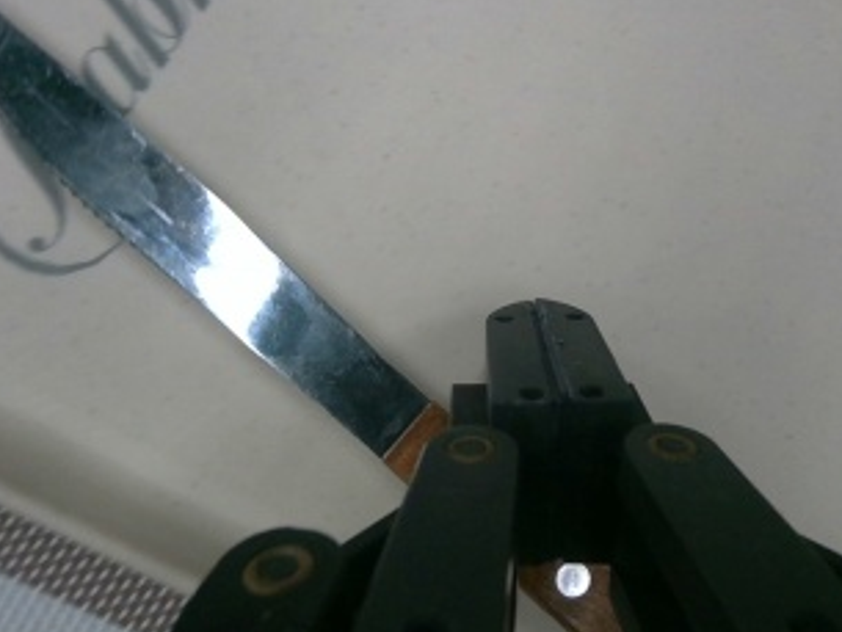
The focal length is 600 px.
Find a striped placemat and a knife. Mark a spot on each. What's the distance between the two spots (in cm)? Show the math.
Striped placemat: pixel (4, 580), depth ≈ 10.0 cm
Knife: pixel (167, 213), depth ≈ 10.8 cm
Offset in the image plane ≈ 6.7 cm
Depth offset = 10.8 − 10.0 = 0.8 cm
Distance = √(offset in the image plane² + depth offset²) = √(6.7² + 0.8²) = 6.7 cm
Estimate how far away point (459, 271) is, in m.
0.12
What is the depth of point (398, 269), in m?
0.11
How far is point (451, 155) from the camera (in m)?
0.12
